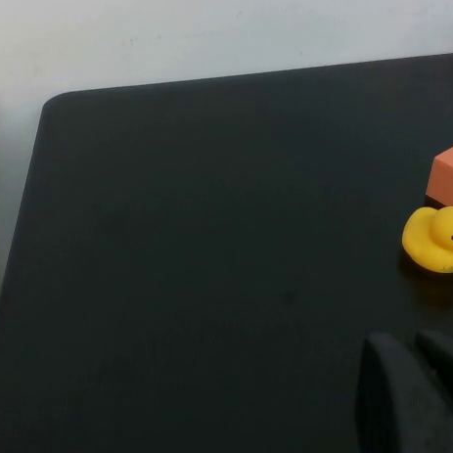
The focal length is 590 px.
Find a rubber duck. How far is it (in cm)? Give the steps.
Pixel: (438, 237)
Endpoints: (439, 209), (439, 272)
Size in the image = 272 − 209 = 63 px
Real size ≈ 4.5 cm
Depth = focal length × real size / size in the image = 590 × 4.5 / 63 = 42.1 cm
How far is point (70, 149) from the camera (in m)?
0.615
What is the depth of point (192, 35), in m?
0.698
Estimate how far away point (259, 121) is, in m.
0.632
